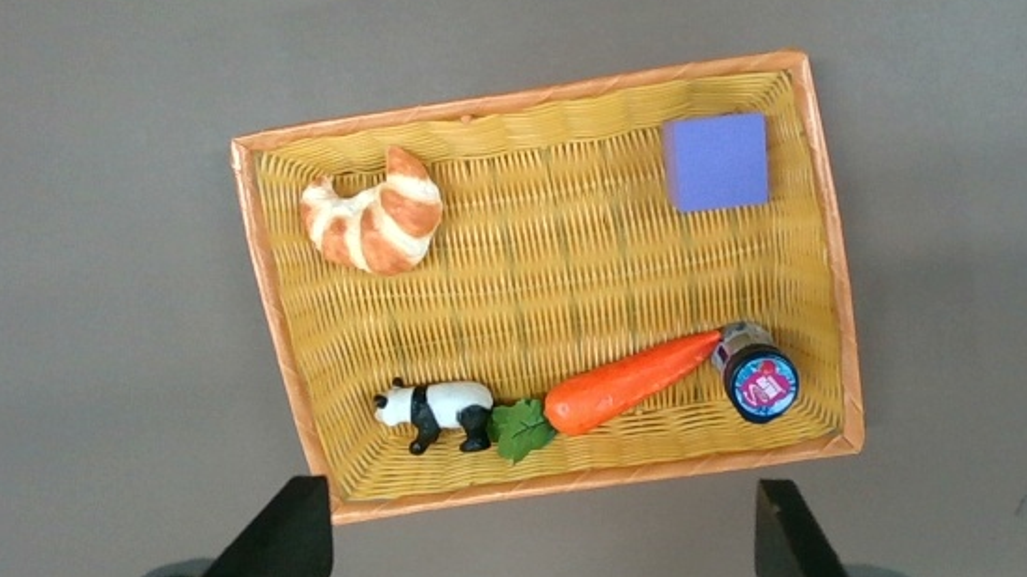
Operator: Width of the basket please. Use metres.
Robot: roughly 0.277 m
Operator: What's the span of the basket along its longest direction? Use metres.
Robot: roughly 0.394 m
